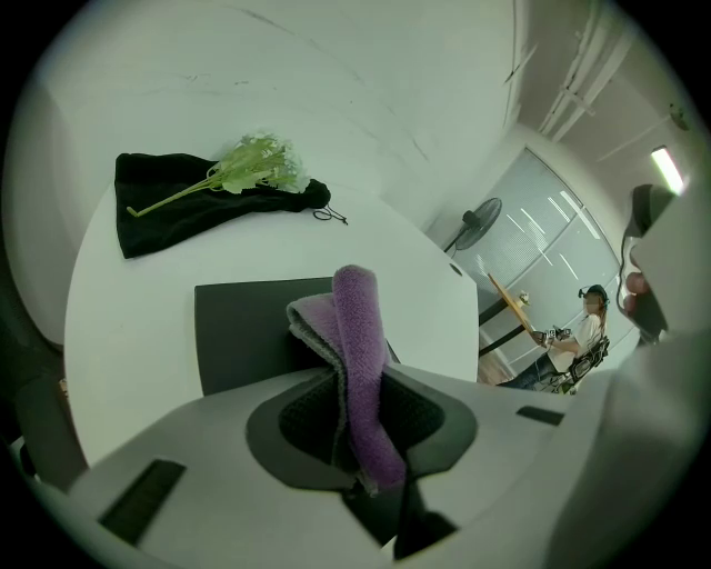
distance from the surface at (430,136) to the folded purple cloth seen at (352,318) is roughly 39 in
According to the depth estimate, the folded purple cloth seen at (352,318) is 4 in from the camera.
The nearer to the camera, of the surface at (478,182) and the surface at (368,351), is the surface at (368,351).
